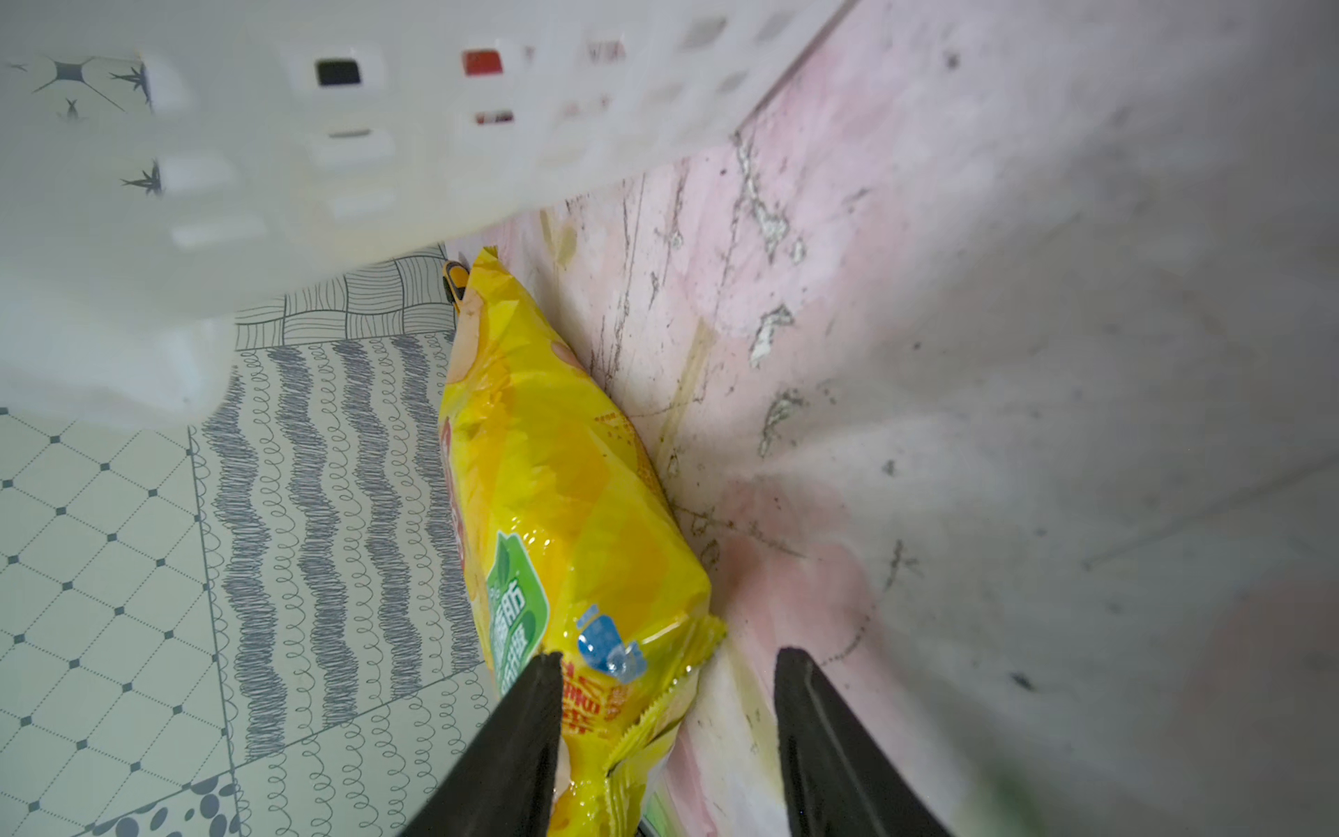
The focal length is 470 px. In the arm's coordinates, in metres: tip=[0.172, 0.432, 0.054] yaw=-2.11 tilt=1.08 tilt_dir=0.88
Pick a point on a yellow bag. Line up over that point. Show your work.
Yellow bag: at (588, 582)
Where the gripper would land: (812, 607)
Error right in the image ≈ -0.029 m
Error up in the image ≈ 0.002 m
Image right, in the arm's axes = (cos(yaw), sin(yaw)) = (cos(-2.11), sin(-2.11)) = (-0.513, -0.858)
Image up, in the arm's axes = (-sin(yaw), cos(yaw)) = (0.858, -0.513)
Move = error right × image right + error up × image up = -0.029 × (-0.513, -0.858) + 0.002 × (0.858, -0.513) = (0.017, 0.024) m
New position = tip + move = (0.172, 0.432) + (0.017, 0.024) = (0.189, 0.456) m
Length of the move = √(0.017² + 0.024²) = 0.029 m
Lined up before the move (within 0.02 m)? 0.029 ≥ 0.02, so no
